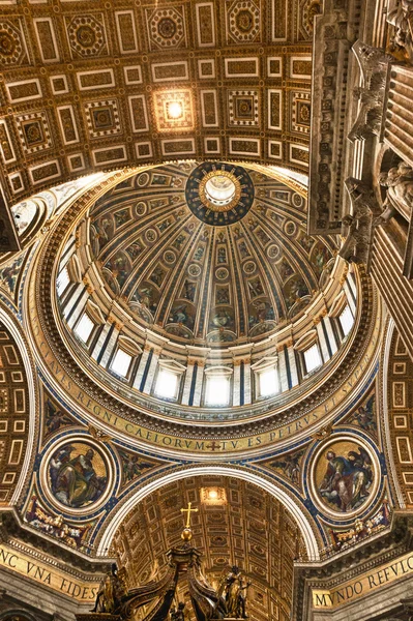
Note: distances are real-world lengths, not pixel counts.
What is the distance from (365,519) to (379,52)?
13582 millimetres

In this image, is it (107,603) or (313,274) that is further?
(313,274)

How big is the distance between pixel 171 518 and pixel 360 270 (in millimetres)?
12082

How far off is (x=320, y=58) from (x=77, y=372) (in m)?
14.3

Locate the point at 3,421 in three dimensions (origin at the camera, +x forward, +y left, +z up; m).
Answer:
(19.38, 7.08, -3.89)

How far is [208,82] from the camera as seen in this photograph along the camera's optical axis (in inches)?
557

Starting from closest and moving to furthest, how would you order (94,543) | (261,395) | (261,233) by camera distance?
(94,543), (261,395), (261,233)

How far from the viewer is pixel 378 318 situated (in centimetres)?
1845

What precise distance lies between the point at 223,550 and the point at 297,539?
203 inches

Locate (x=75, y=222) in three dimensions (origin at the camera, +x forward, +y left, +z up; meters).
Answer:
(20.38, 4.83, 3.25)

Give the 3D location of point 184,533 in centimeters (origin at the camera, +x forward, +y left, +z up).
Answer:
(1443, 57, -580)

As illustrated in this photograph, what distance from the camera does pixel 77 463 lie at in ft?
66.1

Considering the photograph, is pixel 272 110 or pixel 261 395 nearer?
pixel 272 110

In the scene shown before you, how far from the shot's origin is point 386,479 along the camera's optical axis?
17.4 metres

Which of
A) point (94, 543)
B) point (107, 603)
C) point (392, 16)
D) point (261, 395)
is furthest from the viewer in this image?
point (261, 395)

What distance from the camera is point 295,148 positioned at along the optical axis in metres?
14.3

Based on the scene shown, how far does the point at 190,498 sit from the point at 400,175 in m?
16.1

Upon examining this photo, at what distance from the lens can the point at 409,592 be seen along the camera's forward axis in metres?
14.2

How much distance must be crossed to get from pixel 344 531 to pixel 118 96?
47.6 ft

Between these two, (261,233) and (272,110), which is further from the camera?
(261,233)

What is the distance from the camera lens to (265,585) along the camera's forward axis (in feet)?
74.3

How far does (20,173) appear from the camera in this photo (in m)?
13.6

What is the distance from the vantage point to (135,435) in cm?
2148
